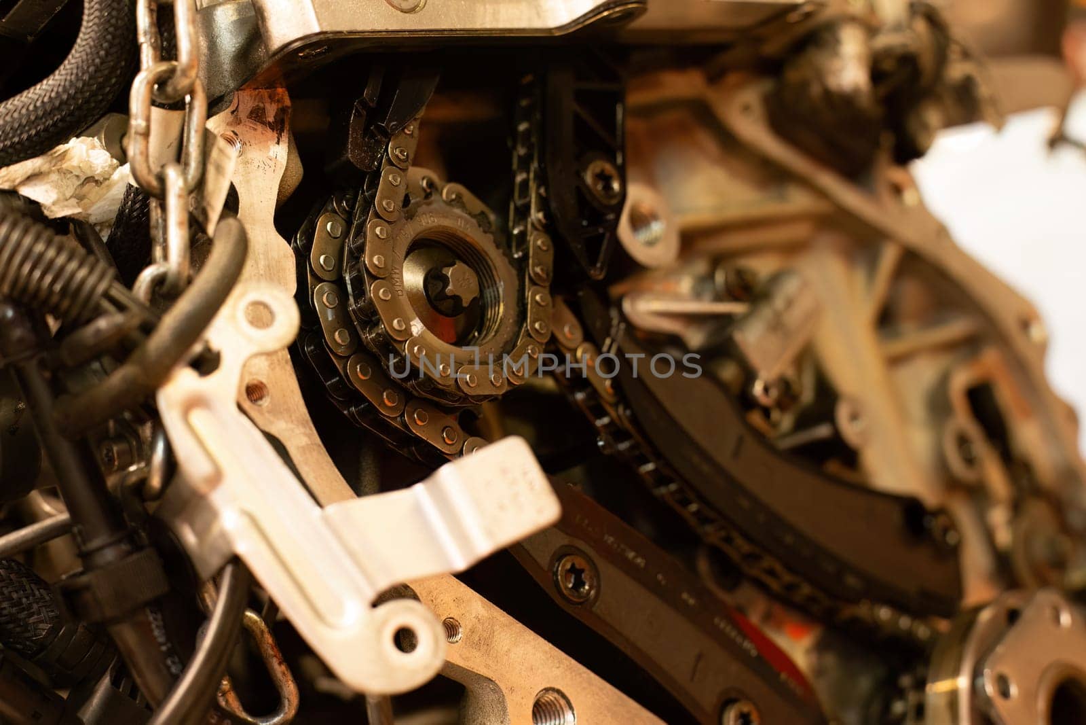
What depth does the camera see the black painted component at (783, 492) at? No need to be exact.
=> 51 centimeters
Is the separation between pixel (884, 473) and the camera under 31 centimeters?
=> no
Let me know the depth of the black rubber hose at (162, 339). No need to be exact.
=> 33 centimeters
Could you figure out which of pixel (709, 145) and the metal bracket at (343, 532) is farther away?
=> pixel (709, 145)
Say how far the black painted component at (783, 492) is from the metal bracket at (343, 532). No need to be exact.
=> 21 centimeters
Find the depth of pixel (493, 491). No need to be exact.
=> 34 centimeters
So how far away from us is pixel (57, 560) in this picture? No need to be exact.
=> 45 centimeters
